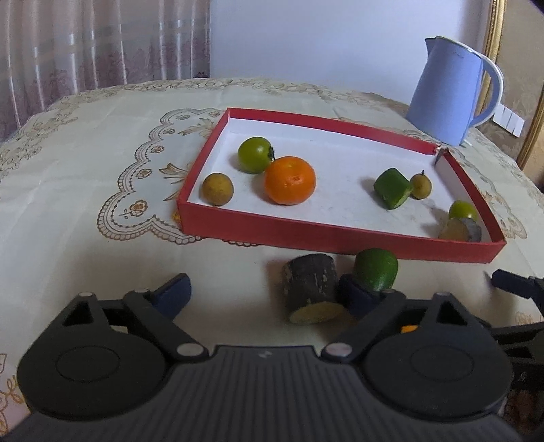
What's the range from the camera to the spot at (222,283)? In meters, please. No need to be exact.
It's about 0.16 meters away.
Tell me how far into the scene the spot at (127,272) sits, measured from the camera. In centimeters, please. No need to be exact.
The camera is 16 centimeters from the spot at (127,272).
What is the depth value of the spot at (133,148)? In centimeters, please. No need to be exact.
It's roughly 28 centimeters from the lens.
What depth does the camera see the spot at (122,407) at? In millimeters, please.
Its depth is about 35 millimeters.
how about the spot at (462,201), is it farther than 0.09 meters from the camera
Yes.
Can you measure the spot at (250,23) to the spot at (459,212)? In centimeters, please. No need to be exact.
Roughly 117 centimeters.
